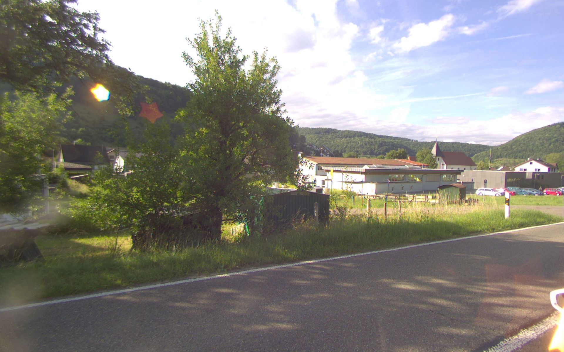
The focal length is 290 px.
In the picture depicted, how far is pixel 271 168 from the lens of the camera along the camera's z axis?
270 inches

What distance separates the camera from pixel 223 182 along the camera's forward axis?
676 cm

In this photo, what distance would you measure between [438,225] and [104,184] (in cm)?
855

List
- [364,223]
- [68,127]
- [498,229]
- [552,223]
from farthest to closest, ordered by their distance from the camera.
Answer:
[552,223]
[498,229]
[68,127]
[364,223]

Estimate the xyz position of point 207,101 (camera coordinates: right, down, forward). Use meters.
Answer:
(-1.66, -1.59, 6.26)

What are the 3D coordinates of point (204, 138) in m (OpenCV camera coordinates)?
(-1.78, -0.85, 6.46)

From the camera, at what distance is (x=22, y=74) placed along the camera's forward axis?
19.6 feet

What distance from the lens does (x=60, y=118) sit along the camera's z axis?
10027mm

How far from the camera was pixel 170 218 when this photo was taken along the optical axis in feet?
22.2

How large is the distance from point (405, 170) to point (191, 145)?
6466cm

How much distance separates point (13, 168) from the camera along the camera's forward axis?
26.2ft

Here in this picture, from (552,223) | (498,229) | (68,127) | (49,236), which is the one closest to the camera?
(68,127)

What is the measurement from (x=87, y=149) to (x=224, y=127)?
8727 centimetres

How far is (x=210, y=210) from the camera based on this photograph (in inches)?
272

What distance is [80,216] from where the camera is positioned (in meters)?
12.6

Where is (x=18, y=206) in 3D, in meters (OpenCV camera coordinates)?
(-7.25, 0.74, 7.91)

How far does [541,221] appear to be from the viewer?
10521mm

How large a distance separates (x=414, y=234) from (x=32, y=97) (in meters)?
13.1

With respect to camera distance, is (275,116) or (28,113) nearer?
(275,116)

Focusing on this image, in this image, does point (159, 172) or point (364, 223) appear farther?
point (364, 223)

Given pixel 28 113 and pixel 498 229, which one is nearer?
pixel 498 229

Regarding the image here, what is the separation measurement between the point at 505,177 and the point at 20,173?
98988 mm

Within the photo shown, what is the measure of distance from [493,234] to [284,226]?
5533 mm
